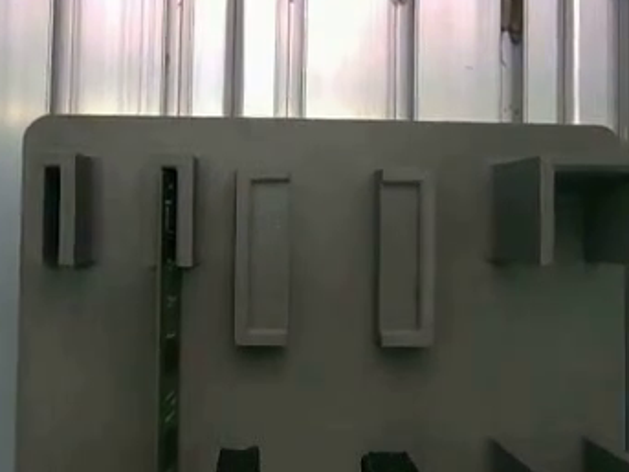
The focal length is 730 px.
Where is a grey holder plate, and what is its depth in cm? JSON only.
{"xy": [353, 324], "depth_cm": 24.5}
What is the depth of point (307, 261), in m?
0.245
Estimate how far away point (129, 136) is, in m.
0.246
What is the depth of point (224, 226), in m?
0.244
